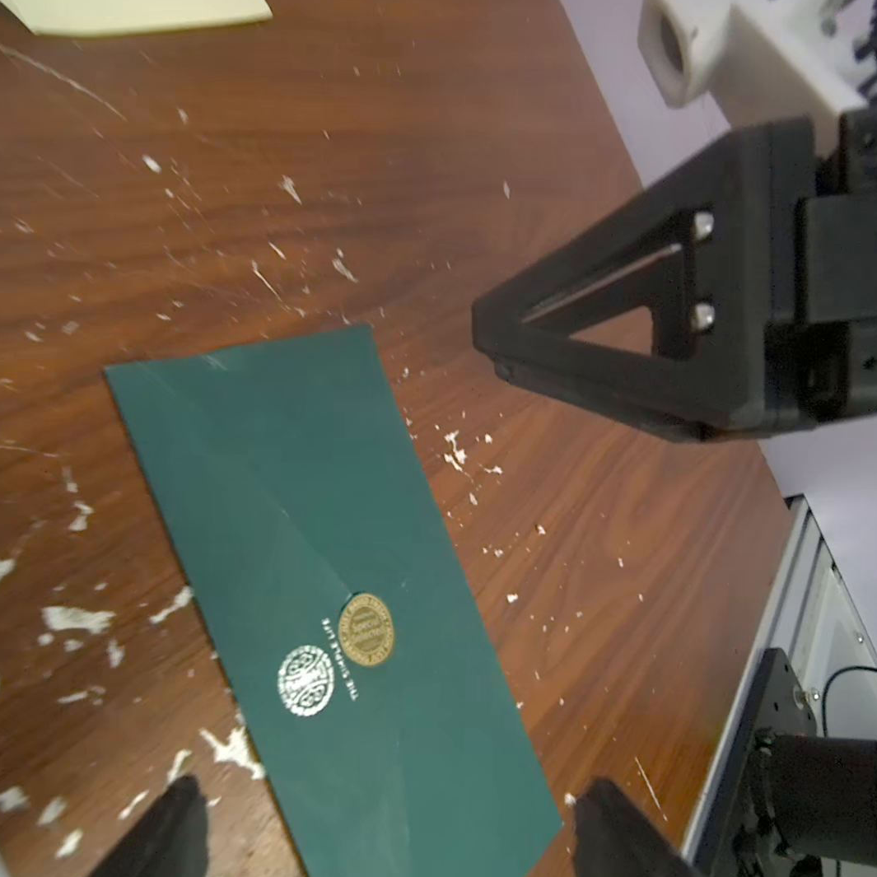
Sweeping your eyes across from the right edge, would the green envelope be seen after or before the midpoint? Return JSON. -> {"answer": "after"}
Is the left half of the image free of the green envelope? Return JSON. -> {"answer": "no"}
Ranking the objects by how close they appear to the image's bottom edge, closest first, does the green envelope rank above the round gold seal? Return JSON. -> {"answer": "no"}
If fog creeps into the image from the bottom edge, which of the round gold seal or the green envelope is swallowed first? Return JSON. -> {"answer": "the round gold seal"}
